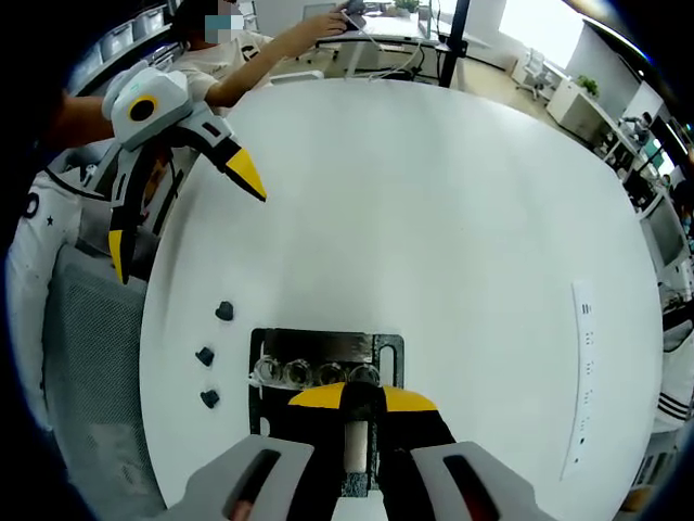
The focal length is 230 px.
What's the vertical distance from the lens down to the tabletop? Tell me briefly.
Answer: The camera is at 0.207 metres.
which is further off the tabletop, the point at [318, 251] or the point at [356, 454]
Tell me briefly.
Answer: The point at [356, 454] is higher.
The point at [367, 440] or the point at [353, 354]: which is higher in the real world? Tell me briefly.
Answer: It's the point at [353, 354].
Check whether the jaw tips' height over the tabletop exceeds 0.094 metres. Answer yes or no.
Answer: no
